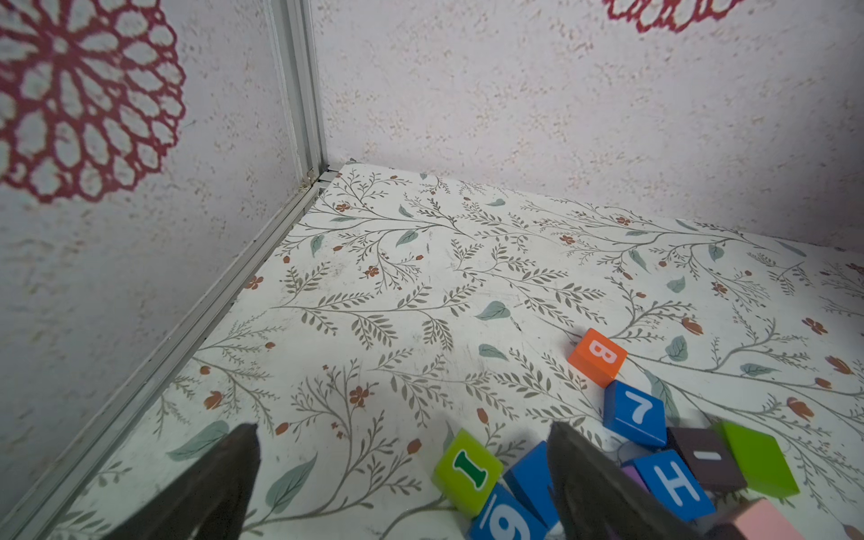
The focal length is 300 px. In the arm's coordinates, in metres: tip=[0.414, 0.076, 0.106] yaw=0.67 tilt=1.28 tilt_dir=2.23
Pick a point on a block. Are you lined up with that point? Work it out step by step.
Block: pixel (466, 475)
Where the gripper would land, going straight down: (407, 511)
Error right in the picture ≈ 0.031 m
Error up in the picture ≈ 0.012 m
Picture right, in the arm's axes = (cos(yaw), sin(yaw)) = (cos(0.67), sin(0.67)) = (0.784, 0.621)
Picture up, in the arm's axes = (-sin(yaw), cos(yaw)) = (-0.621, 0.784)
Move = error right · picture right + error up · picture up = 0.031 · (0.784, 0.621) + 0.012 · (-0.621, 0.784) = (0.017, 0.029) m
New position = tip + move = (0.414, 0.076) + (0.017, 0.029) = (0.431, 0.105) m
Distance to move = √(0.017² + 0.029²) = 0.034 m
Lined up (within 0.02 m)? 0.034 ≥ 0.02, so no
